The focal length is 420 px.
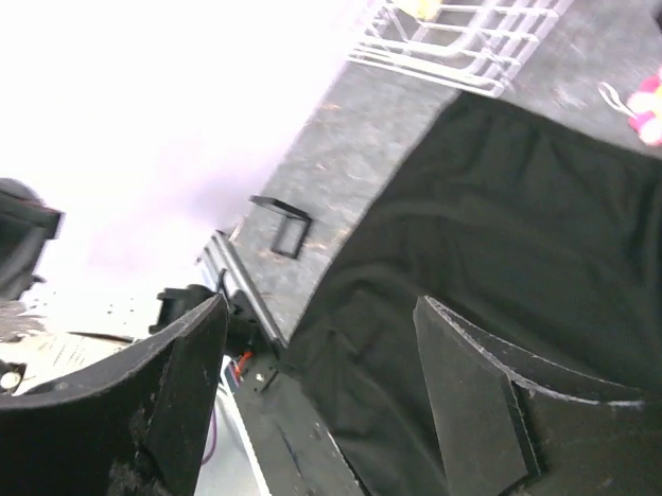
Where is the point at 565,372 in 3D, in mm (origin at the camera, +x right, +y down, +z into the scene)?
(47, 25, 83)

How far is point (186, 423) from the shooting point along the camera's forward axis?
10.4 cm

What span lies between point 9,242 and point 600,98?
489 millimetres

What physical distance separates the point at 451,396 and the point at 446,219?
1.211 ft

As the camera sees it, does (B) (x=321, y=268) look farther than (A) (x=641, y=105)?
Yes

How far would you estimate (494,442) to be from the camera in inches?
3.24

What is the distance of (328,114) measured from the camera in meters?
0.74

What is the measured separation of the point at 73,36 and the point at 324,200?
0.46 m

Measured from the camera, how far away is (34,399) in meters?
0.06

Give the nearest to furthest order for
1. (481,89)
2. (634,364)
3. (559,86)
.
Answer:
(634,364) → (559,86) → (481,89)

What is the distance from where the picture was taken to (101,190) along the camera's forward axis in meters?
0.74

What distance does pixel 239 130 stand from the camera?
2.623 ft

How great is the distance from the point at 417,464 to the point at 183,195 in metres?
0.65

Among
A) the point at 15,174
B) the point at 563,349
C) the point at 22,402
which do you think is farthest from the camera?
the point at 15,174

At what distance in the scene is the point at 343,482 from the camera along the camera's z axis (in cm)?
43.1

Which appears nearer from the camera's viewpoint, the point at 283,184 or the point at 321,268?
the point at 321,268

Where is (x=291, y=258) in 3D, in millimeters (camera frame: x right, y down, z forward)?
(-63, 16, 654)

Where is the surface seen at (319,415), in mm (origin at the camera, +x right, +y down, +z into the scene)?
(-13, 197, 483)

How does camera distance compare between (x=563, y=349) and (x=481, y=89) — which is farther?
(x=481, y=89)

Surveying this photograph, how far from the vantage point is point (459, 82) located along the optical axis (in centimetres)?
52.9

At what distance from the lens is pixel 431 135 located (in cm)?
52.4

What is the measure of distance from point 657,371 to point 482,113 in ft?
1.03

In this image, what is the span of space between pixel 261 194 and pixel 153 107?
9.52 inches
